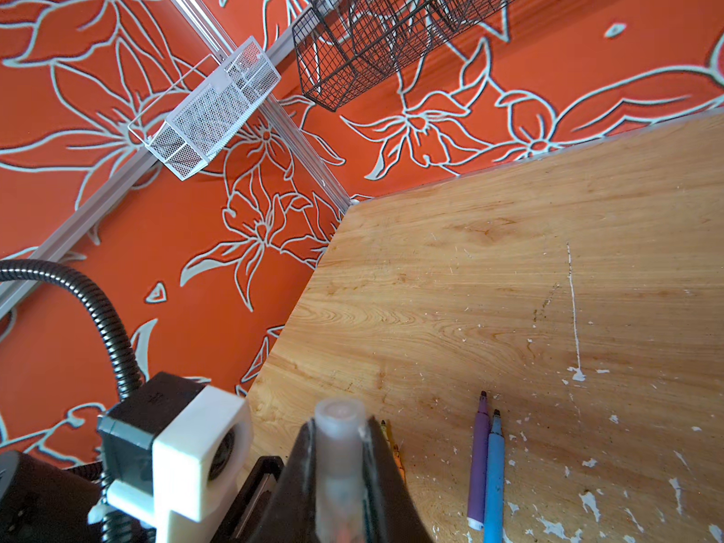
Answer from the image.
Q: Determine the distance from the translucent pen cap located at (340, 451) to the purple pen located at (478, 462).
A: 31.6 cm
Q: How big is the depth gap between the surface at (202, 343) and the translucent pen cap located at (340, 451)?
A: 54.5 cm
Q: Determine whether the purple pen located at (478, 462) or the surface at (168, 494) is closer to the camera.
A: the surface at (168, 494)
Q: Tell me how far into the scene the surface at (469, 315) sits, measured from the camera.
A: 45.2 cm
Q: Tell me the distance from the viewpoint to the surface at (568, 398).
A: 33.0 cm
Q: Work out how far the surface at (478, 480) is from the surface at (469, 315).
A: 19.4 cm
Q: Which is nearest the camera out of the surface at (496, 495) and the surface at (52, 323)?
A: the surface at (496, 495)
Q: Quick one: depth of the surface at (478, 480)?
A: 32.2 cm
